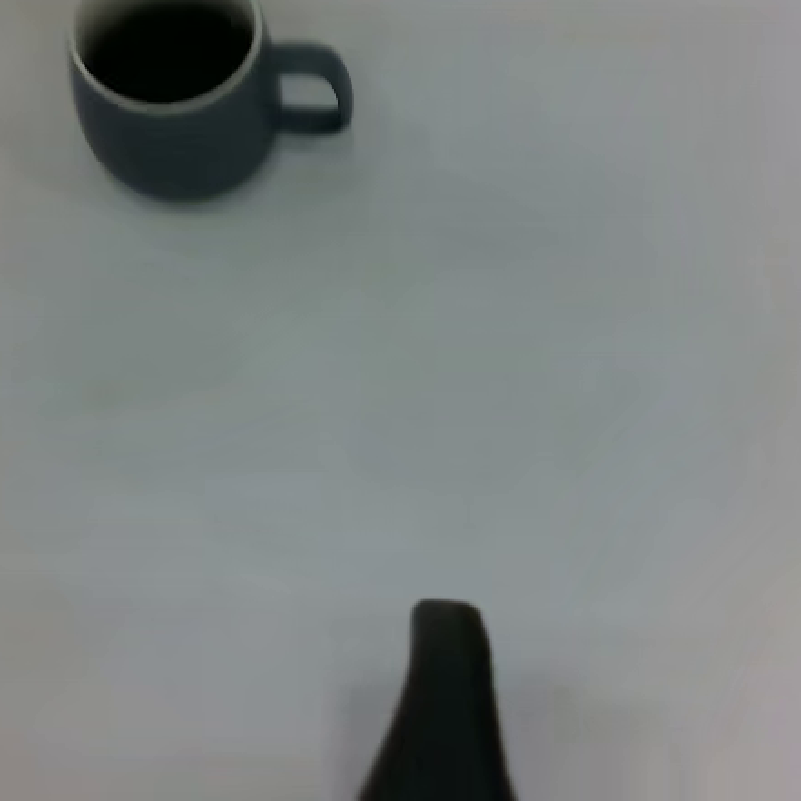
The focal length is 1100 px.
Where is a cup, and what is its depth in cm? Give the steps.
Pixel: (178, 66)
Edge pixels: (81, 126), (266, 29)
Span in the image = sqrt((266 - 81)^2 + (126 - 29)^2) = 209 px
Physical span ≈ 9.5 cm
Depth = focal length * physical span / span in the image = 1100 * 9.5 / 209 = 50.0 cm
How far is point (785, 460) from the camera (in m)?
0.52
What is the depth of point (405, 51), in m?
0.58
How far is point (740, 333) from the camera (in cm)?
53.4
